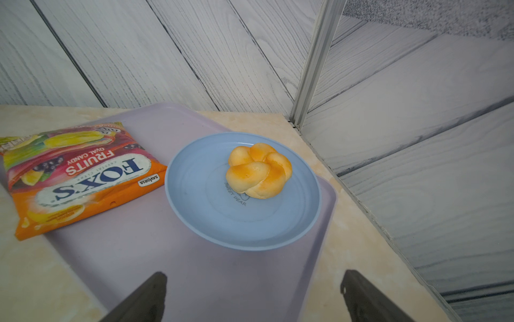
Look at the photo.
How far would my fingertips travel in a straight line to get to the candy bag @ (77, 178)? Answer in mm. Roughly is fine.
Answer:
196 mm
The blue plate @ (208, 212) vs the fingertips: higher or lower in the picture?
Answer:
higher
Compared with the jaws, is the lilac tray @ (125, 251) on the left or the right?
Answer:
left
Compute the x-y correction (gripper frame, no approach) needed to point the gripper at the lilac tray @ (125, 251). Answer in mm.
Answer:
117 mm left and 43 mm down
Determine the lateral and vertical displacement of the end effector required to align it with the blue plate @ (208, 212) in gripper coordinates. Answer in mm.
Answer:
50 mm left and 33 mm down
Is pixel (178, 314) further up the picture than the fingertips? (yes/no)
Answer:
no
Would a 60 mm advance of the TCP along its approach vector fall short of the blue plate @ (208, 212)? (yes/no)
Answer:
yes
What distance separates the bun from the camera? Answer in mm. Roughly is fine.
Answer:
206 mm
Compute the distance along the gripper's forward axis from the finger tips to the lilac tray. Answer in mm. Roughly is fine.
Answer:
51 mm
